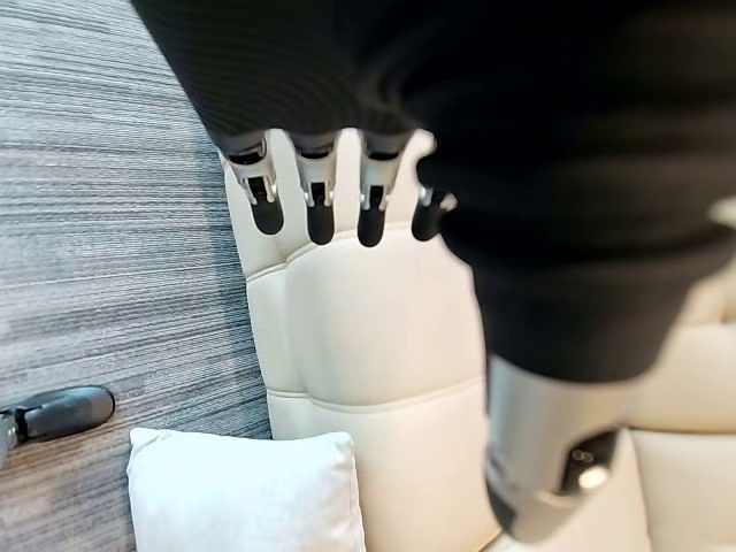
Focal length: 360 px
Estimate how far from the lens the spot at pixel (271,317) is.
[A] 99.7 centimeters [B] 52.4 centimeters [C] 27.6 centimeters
[B]

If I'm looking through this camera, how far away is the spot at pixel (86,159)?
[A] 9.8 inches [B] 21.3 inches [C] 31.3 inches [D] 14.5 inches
[B]

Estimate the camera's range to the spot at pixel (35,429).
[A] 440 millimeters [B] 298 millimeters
[A]

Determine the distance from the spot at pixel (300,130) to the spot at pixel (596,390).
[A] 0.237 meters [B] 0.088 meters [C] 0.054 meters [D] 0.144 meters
[B]

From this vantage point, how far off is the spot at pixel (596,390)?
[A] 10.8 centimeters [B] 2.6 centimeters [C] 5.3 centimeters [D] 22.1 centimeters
[C]

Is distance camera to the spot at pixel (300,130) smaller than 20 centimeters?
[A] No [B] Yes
[B]

